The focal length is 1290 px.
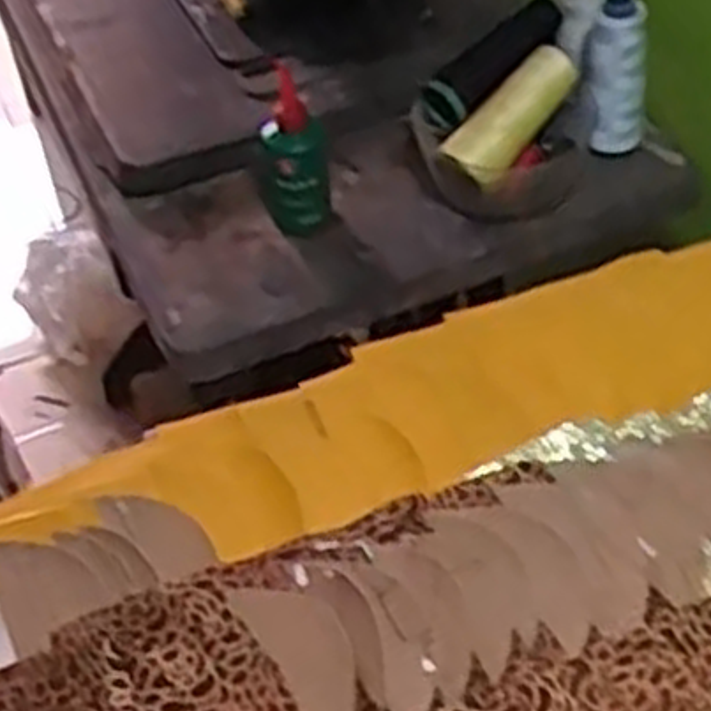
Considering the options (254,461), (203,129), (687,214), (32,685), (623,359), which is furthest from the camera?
(203,129)

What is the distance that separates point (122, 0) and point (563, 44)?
401 mm

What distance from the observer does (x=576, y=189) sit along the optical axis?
34.70 inches

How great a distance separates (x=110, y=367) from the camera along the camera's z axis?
71.93 inches

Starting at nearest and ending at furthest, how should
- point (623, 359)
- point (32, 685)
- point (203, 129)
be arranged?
point (32, 685), point (623, 359), point (203, 129)

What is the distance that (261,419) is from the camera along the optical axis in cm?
72.3

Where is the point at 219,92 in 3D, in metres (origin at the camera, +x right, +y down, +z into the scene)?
(-0.106, -0.205, 1.003)

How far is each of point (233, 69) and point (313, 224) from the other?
0.635 ft

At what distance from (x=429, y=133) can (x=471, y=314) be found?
0.163 m

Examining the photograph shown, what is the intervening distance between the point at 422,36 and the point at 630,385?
0.383 metres

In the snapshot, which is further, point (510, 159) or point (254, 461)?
point (510, 159)

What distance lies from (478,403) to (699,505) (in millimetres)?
146

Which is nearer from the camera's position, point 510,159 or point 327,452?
point 327,452

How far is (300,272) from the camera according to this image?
2.918ft

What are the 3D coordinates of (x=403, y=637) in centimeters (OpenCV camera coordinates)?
(2.3, 13.7, 63.7)

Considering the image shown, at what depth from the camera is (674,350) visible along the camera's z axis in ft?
2.616

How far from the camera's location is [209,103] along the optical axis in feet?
3.275

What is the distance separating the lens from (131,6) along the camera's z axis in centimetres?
110.2

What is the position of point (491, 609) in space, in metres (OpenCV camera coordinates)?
(0.067, 0.126, 0.646)

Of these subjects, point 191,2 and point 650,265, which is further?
point 191,2

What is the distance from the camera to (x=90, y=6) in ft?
3.663

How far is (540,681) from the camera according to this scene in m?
0.622

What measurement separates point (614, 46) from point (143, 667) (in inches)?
20.23
